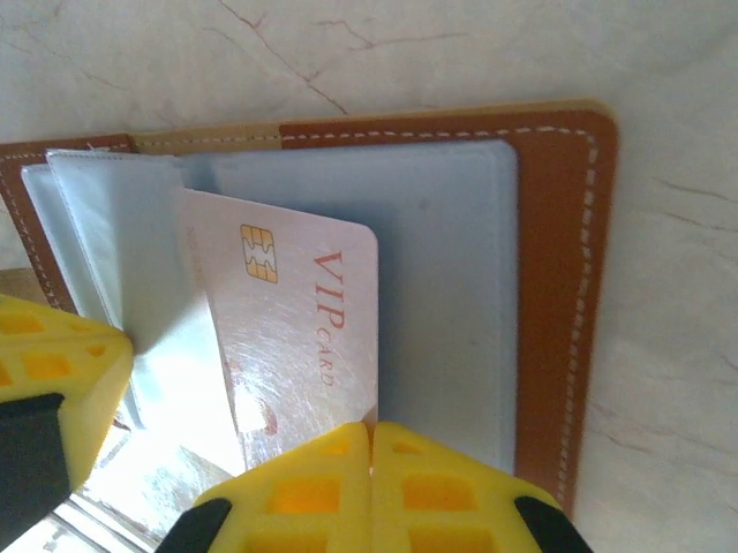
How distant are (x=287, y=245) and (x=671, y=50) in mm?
69

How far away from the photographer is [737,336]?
0.240 feet

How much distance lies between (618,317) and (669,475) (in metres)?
0.036

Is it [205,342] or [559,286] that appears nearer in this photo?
[559,286]

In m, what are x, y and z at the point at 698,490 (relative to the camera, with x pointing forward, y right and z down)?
(0.087, 0.065, 0.041)

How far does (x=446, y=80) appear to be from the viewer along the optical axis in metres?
0.076

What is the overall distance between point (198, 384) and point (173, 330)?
1.8 centimetres

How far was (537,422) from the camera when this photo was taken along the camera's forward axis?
94mm

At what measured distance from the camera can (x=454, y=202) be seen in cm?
7.9

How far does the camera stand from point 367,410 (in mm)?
98

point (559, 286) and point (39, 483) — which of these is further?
point (39, 483)

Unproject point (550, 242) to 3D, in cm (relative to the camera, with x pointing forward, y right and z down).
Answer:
(7.8, 3.2, -0.6)

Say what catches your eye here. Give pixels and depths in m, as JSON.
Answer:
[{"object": "whitish credit card", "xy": [294, 334], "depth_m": 0.100}]

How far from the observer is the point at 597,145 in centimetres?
7.0

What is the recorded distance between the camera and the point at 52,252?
137 millimetres

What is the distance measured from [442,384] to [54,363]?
99mm

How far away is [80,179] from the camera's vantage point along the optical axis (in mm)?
116

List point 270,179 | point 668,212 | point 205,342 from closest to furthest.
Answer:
point 668,212 → point 270,179 → point 205,342
